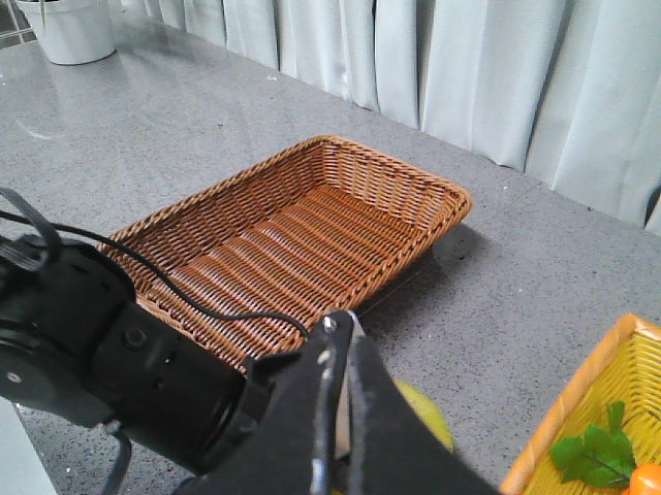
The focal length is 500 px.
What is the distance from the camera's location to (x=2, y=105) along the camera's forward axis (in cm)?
93.1

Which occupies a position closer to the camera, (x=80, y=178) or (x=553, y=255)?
(x=553, y=255)

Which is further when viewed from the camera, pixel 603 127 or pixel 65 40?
pixel 65 40

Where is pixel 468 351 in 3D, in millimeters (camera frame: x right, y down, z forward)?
(122, 104, 463)

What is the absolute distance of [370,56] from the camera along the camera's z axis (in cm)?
78.7

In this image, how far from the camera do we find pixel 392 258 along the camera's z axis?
468 millimetres

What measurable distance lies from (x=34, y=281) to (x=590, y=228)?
1.851 feet

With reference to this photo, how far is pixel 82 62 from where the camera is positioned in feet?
3.537

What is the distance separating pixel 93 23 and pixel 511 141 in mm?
879

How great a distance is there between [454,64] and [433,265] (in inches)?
11.66

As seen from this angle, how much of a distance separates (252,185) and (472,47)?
0.330 m

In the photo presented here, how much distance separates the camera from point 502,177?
0.678m

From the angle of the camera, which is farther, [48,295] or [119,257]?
[119,257]

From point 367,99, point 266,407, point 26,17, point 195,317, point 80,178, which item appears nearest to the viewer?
point 266,407

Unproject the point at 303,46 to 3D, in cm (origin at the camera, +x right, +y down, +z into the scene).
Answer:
(-5.7, -34.3, 91.7)

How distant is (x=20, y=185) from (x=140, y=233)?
1.059 feet

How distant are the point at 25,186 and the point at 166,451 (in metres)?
0.608

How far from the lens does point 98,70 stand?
104.8cm

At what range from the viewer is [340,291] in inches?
20.18

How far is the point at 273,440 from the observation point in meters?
0.074

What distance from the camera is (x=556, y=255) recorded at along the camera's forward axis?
558mm

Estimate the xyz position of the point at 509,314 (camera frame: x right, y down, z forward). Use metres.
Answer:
(0.171, 0.075, 0.495)

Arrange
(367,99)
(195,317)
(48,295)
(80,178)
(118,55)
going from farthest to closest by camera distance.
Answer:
1. (118,55)
2. (367,99)
3. (80,178)
4. (195,317)
5. (48,295)
